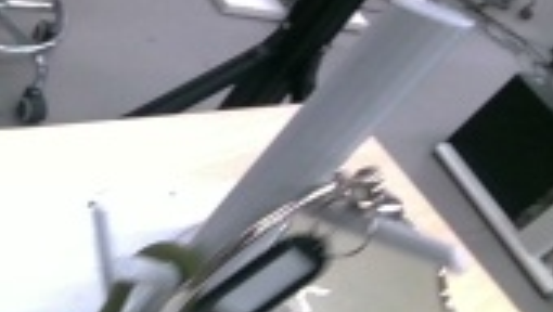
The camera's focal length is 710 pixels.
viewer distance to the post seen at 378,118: 0.20m
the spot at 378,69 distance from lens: 0.19m
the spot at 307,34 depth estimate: 1.45m
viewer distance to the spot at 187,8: 2.00m
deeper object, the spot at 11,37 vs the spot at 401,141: the spot at 401,141
